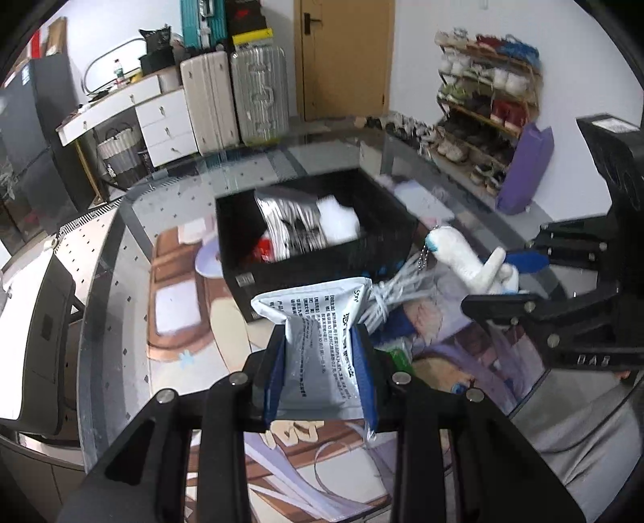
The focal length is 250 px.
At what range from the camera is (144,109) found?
3.311 feet

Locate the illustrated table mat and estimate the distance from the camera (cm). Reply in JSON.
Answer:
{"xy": [181, 306], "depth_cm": 23.7}

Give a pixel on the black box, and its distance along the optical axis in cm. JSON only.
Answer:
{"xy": [282, 278], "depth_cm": 19.6}

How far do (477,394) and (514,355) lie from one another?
8.18 inches

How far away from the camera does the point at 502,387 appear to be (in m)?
0.17

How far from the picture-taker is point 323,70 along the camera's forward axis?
1630mm

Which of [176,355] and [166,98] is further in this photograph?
[166,98]

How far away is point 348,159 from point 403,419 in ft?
1.74

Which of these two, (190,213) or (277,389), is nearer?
(277,389)

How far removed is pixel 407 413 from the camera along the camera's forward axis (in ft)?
0.20

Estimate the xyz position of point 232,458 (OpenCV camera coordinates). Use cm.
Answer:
(-2.1, 4.7, 4.4)

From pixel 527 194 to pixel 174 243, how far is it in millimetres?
1606

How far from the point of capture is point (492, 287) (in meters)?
0.13

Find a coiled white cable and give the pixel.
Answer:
[399, 290]

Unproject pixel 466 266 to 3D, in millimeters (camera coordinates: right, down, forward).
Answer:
(95, -1, 141)

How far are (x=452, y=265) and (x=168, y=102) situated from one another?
1718mm

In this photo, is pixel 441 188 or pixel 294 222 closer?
pixel 294 222

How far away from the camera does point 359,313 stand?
0.416ft

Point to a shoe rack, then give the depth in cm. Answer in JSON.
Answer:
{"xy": [483, 113], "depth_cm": 99.7}

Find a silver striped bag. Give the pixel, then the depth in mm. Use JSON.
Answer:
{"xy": [290, 225], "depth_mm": 232}

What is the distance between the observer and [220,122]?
130.3cm

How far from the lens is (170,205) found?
41.2cm

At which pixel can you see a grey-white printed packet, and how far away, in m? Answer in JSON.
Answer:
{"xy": [318, 342], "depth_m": 0.117}
